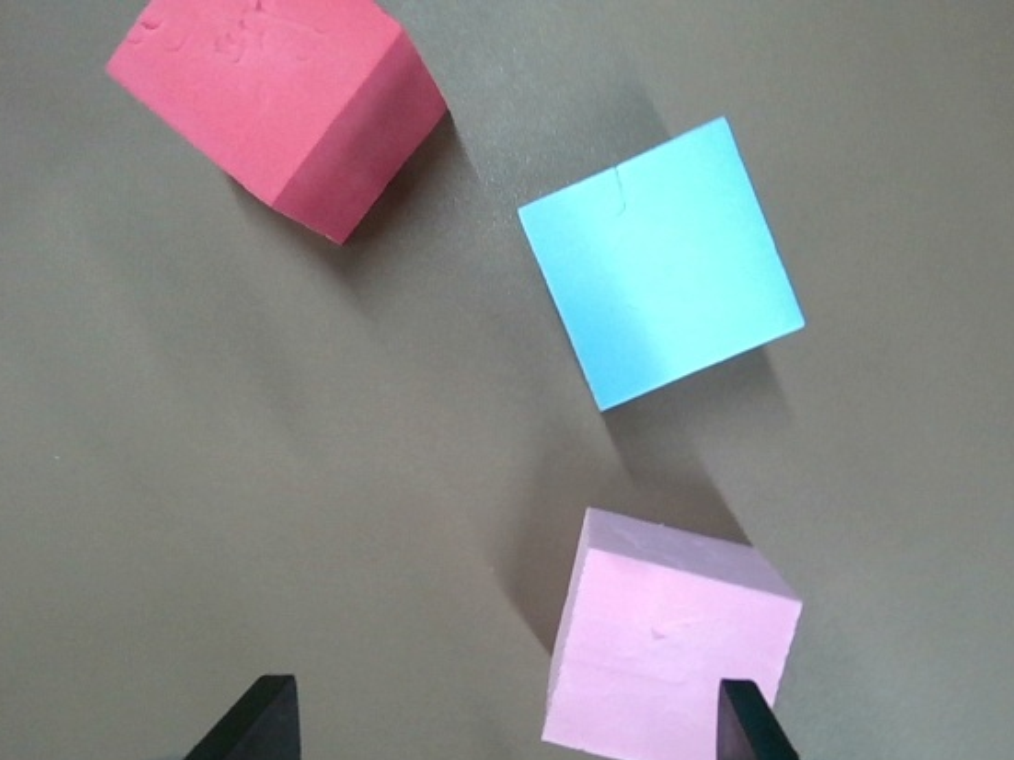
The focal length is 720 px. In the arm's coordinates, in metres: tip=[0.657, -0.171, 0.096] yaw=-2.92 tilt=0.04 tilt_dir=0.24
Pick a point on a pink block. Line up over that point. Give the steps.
Pink block: at (308, 96)
Spot straight below the gripper: (536, 593)
Offset right in the picture ≈ -0.055 m
Offset up in the picture ≈ 0.157 m
Picture right, in the arm's axes = (cos(yaw), sin(yaw)) = (cos(-2.92), sin(-2.92)) = (-0.976, -0.220)
Picture up, in the arm's axes = (-sin(yaw), cos(yaw)) = (0.220, -0.976)
Move = offset right × picture right + offset up × picture up = -0.055 × (-0.976, -0.220) + 0.157 × (0.220, -0.976) = (0.088, -0.141) m
Target = tip + move = (0.657, -0.171) + (0.088, -0.141) = (0.745, -0.312) m
Distance to move = √(0.088² + (-0.141)²) = 0.166 m
Lined up already (within 0.02 m)? 0.166 ≥ 0.02, so no
